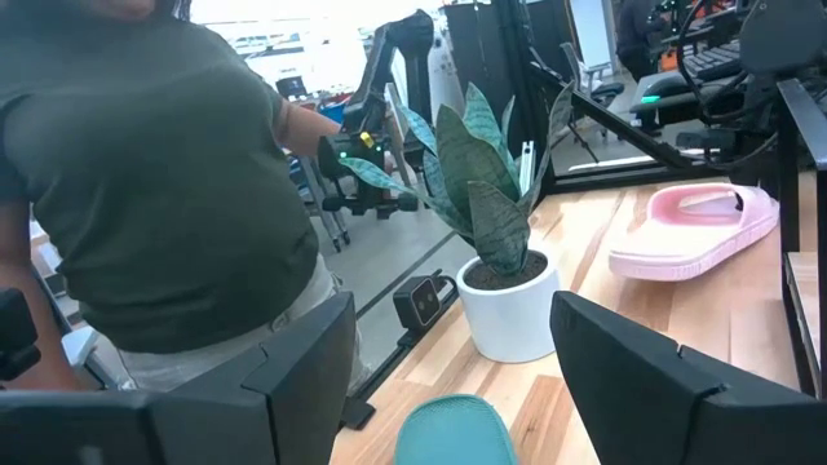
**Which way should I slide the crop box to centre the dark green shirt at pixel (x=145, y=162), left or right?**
left

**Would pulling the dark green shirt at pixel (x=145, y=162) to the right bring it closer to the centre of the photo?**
yes

